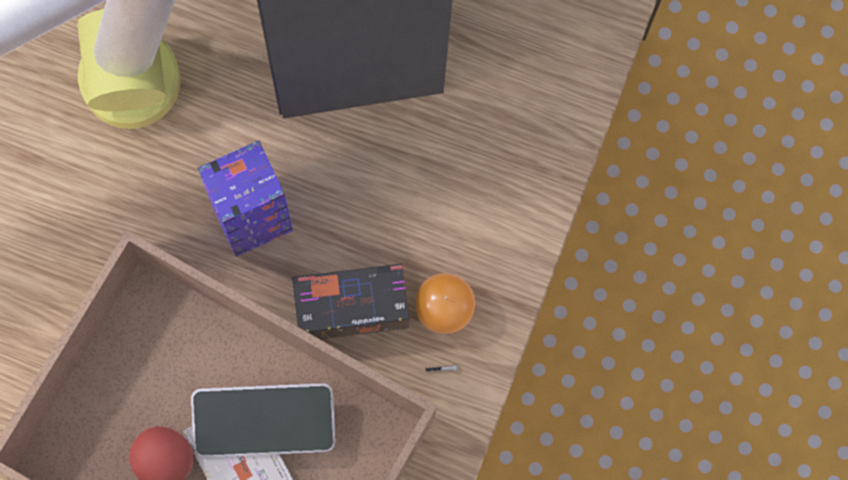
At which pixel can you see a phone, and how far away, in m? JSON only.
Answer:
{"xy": [263, 420], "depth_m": 2.425}

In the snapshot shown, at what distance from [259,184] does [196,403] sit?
27.9cm

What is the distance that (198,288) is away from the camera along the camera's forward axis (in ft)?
8.048

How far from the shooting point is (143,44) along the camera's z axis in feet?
7.527

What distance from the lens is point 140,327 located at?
248.5 cm

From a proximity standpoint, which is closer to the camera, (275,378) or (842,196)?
(275,378)

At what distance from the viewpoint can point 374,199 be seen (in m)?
2.522

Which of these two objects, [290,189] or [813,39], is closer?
[290,189]

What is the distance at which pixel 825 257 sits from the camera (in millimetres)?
3184

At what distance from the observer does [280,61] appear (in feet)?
7.559

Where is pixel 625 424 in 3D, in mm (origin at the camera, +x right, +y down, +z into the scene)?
(296, 271, 3130)

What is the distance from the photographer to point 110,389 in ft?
8.104

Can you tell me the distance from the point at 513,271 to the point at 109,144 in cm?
50.2

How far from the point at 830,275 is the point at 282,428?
108.7cm

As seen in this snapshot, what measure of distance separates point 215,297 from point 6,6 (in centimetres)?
51.0

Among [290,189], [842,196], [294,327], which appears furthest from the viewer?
[842,196]

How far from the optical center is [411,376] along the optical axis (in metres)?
2.482

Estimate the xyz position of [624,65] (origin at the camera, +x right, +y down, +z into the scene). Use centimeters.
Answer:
(24.1, -20.9, 256.0)
